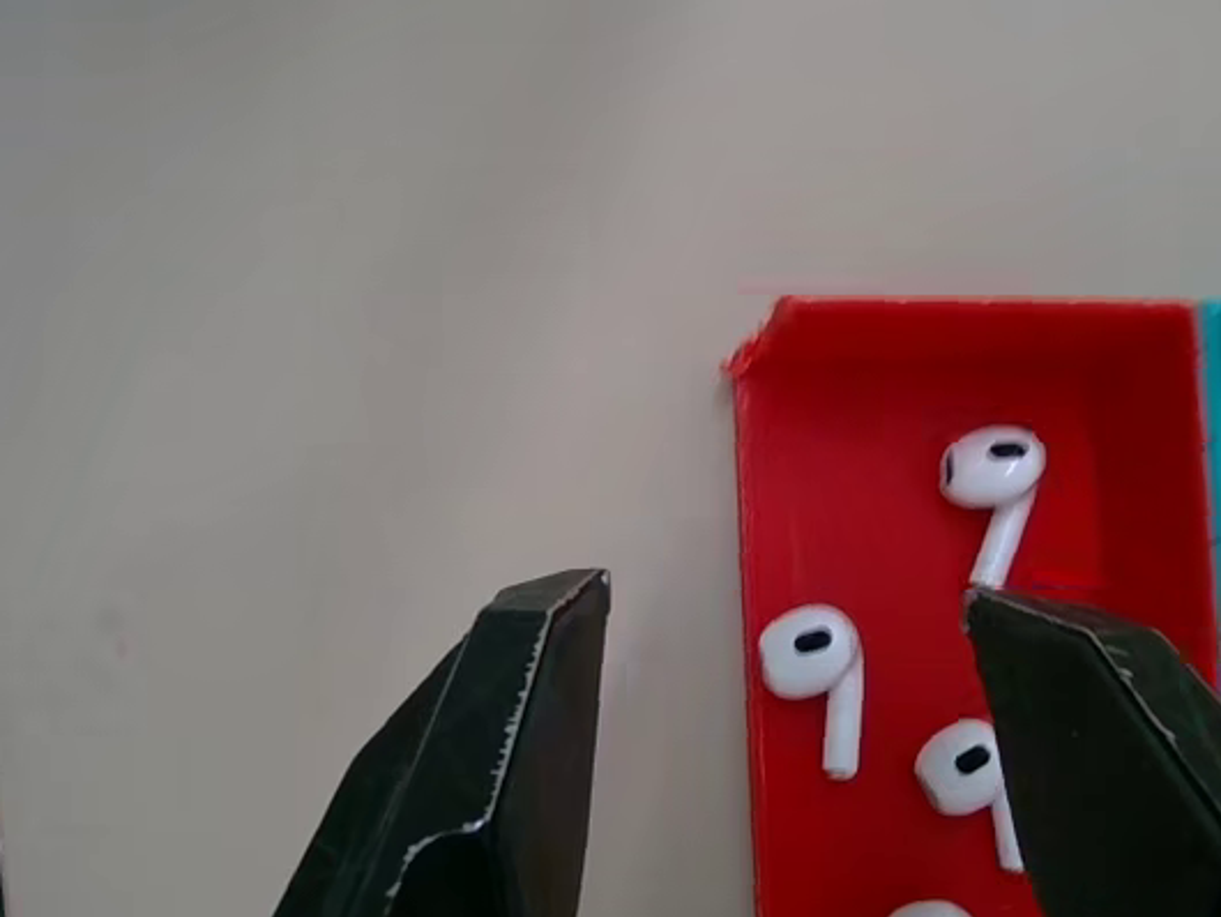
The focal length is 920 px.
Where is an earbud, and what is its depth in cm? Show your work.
Position in the image: (996, 461)
Endpoints: (940, 487), (1025, 515)
Span in pixels = sqrt((1025 - 940)^2 + (515 - 487)^2) = 89 px
Real span ≈ 1.6 cm
Distance = focal length * real span / span in pixels = 920 * 1.6 / 89 = 16.5 cm
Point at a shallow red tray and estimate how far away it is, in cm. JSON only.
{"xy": [821, 420], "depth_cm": 15.5}
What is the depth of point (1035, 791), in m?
0.088
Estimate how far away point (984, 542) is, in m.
0.157
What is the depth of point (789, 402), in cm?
15.5
